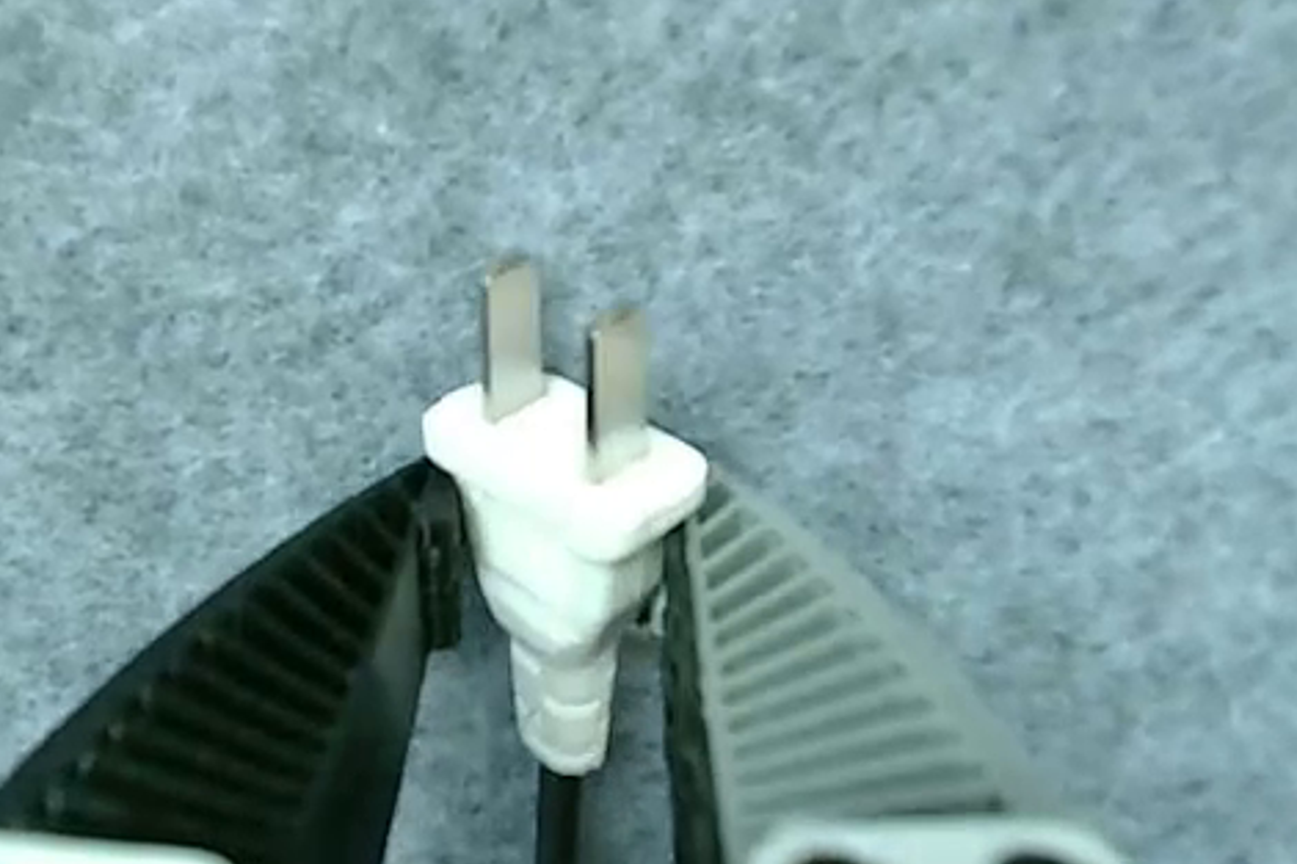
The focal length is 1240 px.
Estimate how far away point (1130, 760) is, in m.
0.135
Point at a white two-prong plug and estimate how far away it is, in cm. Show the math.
Pixel: (575, 489)
Endpoints: (471, 542), (704, 464)
Size in pixels = √((704 − 471)² + (542 − 464)²) = 246 px
True size ≈ 2.4 cm
Distance from the camera = focal length × true size ÷ size in pixels = 1240 × 2.4 ÷ 246 = 12.1 cm
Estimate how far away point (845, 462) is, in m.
0.121
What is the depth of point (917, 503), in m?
0.122
